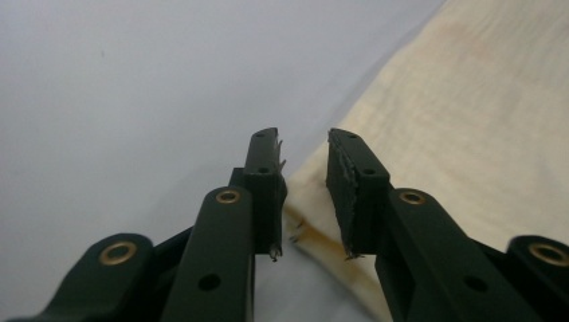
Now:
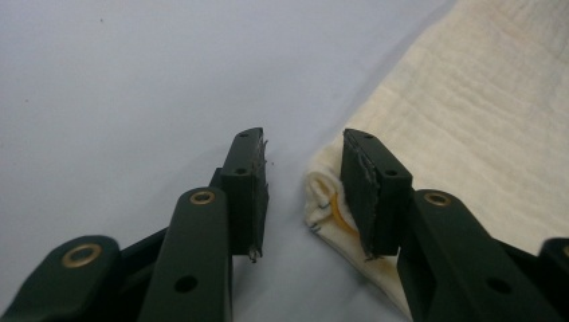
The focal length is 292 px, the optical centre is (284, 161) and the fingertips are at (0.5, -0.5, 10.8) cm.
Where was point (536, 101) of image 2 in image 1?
[496, 117]
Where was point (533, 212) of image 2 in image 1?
[490, 220]
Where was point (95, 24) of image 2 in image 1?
[97, 58]
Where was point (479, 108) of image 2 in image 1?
[445, 124]
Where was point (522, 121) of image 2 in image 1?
[483, 136]
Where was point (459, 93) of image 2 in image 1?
[427, 110]
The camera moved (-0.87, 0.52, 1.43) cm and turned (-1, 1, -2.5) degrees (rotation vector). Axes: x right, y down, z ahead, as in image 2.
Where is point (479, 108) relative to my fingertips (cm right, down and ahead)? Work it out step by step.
Same point in image 1: (445, 124)
Lens distortion: small
With the camera's turn undone = (445, 124) rotated by (1, -1, 2.5) degrees = (440, 126)
Shift in x = 440 - 479 = -39 px
Pixels from centre = 440 - 284 = 156 px
Depth = (focal length × move right - pixels from centre × move ahead) / shift = (292 × (-0.87) - 156 × 1.43) / (-39) = (-254.04 - 223.08) / (-39) = -477.12 / (-39) = 12.2 cm
Right of the camera = (x - centre x) × depth / focal length = (479 - 284) × 12.2 / 292 = 8.1 cm
Down from the camera = (y - centre y) × depth / focal length = (108 - 161) × 12.2 / 292 = -2.2 cm
Offset = (right, down, depth) - fingertips = (8.1, -2.2, 12.2) - (0.5, -0.5, 10.8) = (7.6, -1.7, 1.4) cm
Between the fingers? no
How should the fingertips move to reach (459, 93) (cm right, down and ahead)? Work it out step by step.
Same point in image 1: (427, 110)
Lens distortion: small
With the camera's turn undone = (427, 110) rotated by (1, -1, 2.5) degrees = (423, 111)
Shift in x = 423 - 459 = -36 px
Pixels from centre = 423 - 284 = 139 px
Depth = (focal length × move right - pixels from centre × move ahead) / shift = (292 × (-0.87) - 139 × 1.43) / (-36) = (-254.04 - 198.77) / (-36) = -452.81 / (-36) = 12.6 cm
Right of the camera = (x - centre x) × depth / focal length = (459 - 284) × 12.6 / 292 = 7.6 cm
Down from the camera = (y - centre y) × depth / focal length = (93 - 161) × 12.6 / 292 = -2.9 cm
Offset = (right, down, depth) - fingertips = (7.6, -2.9, 12.6) - (0.5, -0.5, 10.8) = (7.1, -2.4, 1.8) cm
Between the fingers? no
